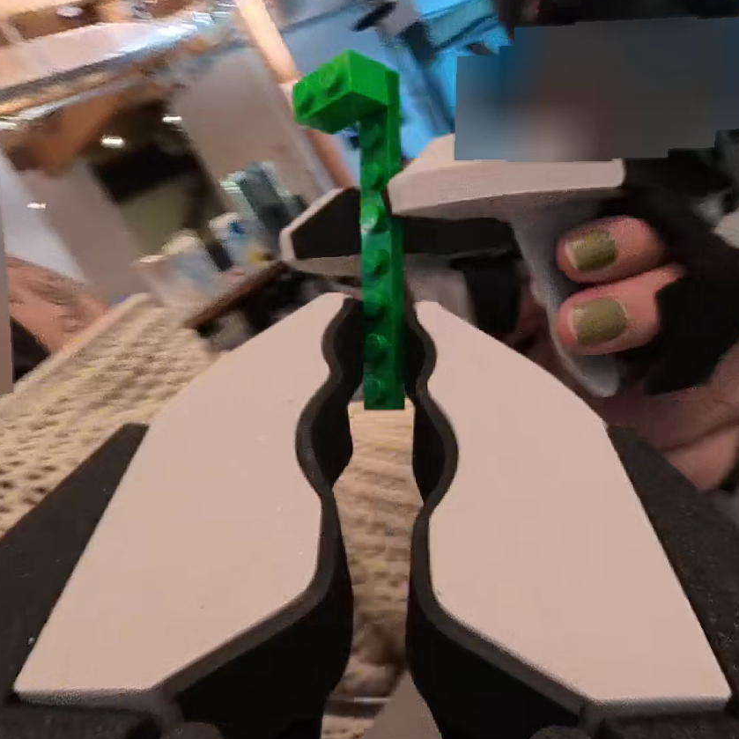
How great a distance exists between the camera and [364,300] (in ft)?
0.431

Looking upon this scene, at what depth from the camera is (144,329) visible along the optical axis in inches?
14.25

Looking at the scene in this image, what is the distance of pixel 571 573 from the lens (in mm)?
74

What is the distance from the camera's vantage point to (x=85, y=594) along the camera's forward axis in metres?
0.072

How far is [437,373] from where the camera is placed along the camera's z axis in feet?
0.341

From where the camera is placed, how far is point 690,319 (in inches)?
6.19

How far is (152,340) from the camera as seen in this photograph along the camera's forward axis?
0.360 m

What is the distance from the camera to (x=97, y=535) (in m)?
0.079
